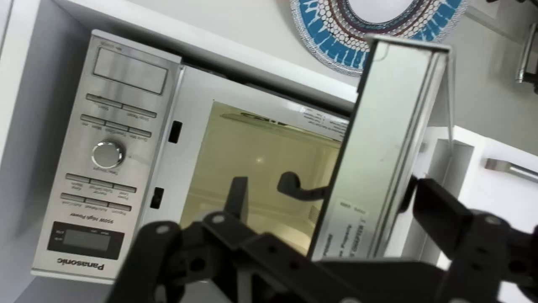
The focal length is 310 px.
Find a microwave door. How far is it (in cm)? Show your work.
Pixel: (382, 147)
Endpoints: (343, 143), (414, 162)
Span in pixels = √((414 - 343)² + (162 - 143)²) = 73 px
True span ≈ 3.5 cm
Distance from the camera = focal length × true span / span in pixels = 310 × 3.5 / 73 = 14.9 cm
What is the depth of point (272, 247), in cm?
9.1
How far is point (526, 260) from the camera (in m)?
0.111
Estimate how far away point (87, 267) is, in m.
0.322
